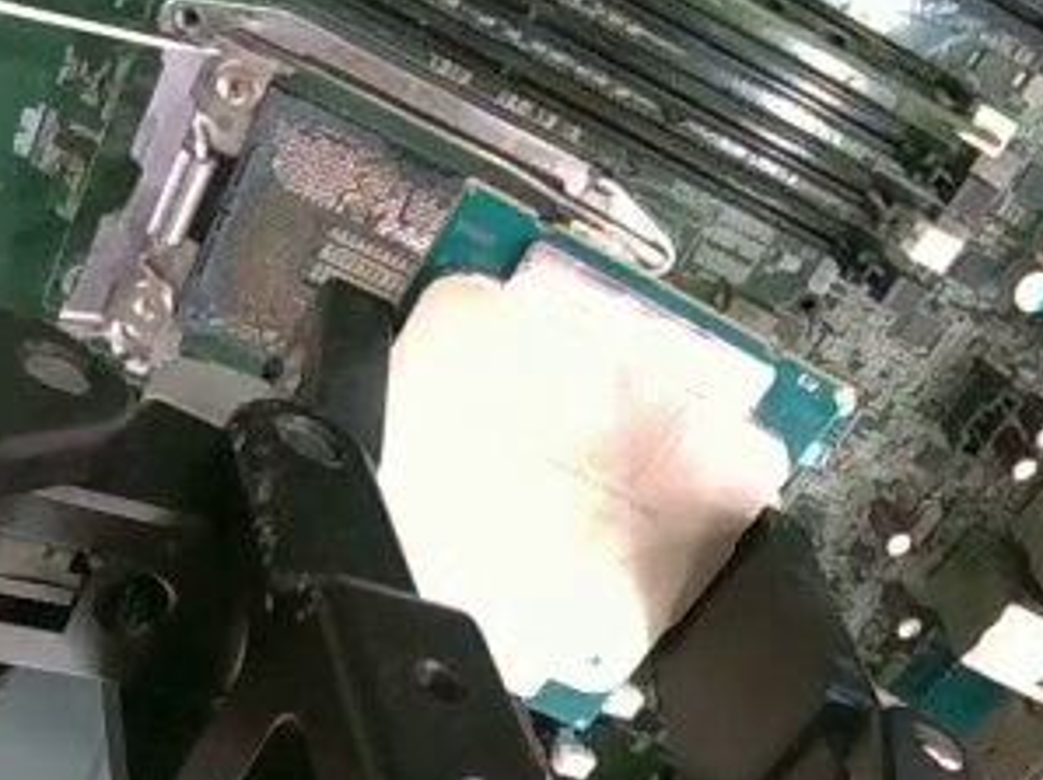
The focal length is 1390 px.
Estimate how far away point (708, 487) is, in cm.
14.4
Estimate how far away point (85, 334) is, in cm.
27.3
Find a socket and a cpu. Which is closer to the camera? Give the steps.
Socket: at (320, 232), depth ≈ 26.1 cm
Cpu: at (568, 456), depth ≈ 14.3 cm
Comparison: 14.3 < 26.1
Answer: cpu
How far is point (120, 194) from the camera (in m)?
0.263
